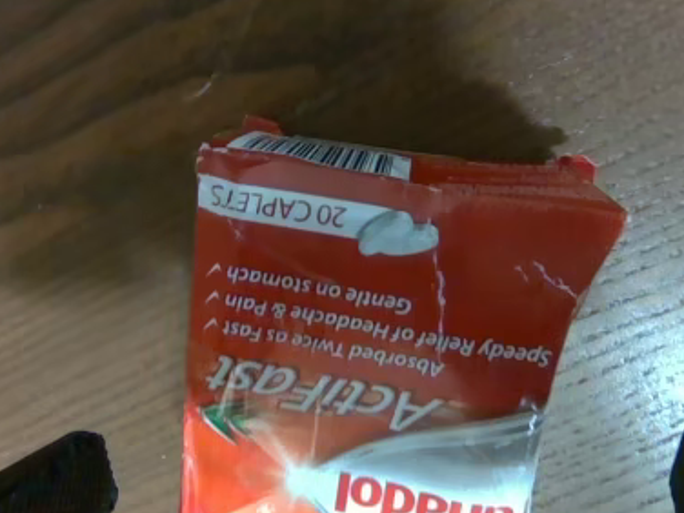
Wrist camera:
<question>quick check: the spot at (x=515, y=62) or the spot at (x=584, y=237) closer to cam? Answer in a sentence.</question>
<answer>The spot at (x=584, y=237) is in front.</answer>
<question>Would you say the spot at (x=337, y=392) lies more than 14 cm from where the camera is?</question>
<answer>No.</answer>
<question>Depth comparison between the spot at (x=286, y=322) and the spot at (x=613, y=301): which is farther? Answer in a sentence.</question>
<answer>My answer is the spot at (x=613, y=301).</answer>
